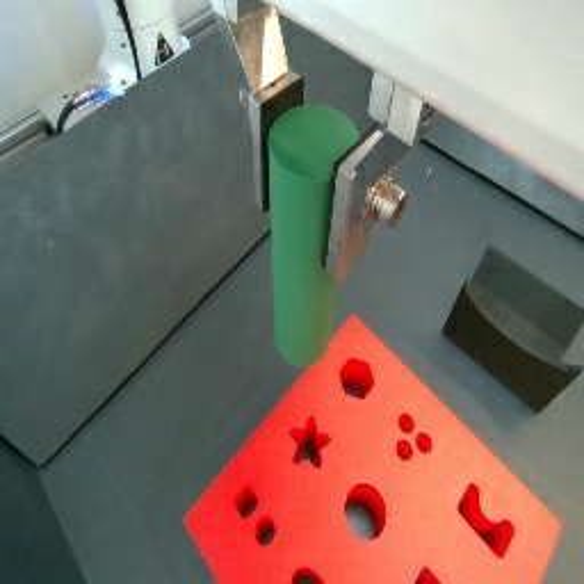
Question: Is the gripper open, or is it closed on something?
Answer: The gripper is closed around a green cylinder.

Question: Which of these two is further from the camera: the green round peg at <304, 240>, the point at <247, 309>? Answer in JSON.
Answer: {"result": "point at <247, 309>"}

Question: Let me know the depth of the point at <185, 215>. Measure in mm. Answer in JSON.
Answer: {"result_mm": 450}

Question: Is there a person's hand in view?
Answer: No, none is visible.

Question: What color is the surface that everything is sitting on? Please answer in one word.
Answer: Gray

